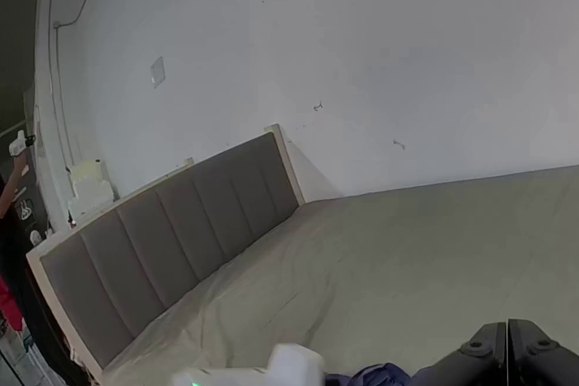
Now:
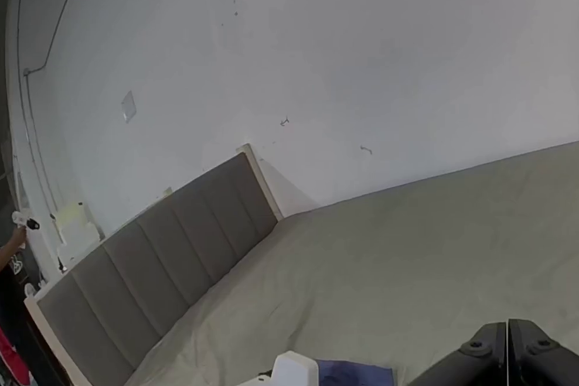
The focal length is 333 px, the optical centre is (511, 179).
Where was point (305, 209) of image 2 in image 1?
[329, 197]
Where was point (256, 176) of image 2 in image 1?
[282, 157]
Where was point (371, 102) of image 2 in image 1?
[409, 97]
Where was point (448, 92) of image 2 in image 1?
[489, 97]
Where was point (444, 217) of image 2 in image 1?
[477, 224]
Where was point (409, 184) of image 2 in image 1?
[439, 184]
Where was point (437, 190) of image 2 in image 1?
[469, 194]
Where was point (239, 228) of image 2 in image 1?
[259, 208]
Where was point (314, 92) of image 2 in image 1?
[352, 81]
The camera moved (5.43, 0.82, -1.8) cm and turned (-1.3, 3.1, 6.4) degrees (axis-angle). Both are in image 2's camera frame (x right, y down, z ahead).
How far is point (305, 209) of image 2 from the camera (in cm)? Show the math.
Same point in image 1: (329, 197)
Lens distortion: too large to triangulate
Depth by eye ≈ 132.7 cm
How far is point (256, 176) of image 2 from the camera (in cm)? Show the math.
Same point in image 1: (282, 157)
Lens distortion: too large to triangulate
Depth by eye ≈ 121.4 cm
